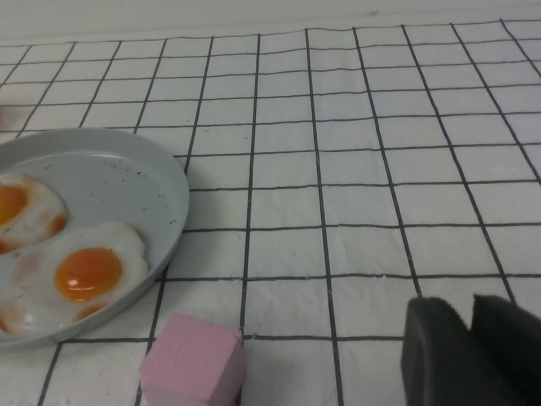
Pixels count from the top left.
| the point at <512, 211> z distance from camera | 12.7 inches |
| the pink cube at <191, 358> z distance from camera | 8.6 inches |
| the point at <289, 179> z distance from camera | 14.0 inches |
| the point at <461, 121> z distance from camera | 15.6 inches |
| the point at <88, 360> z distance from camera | 10.1 inches |
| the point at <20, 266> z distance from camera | 11.5 inches |
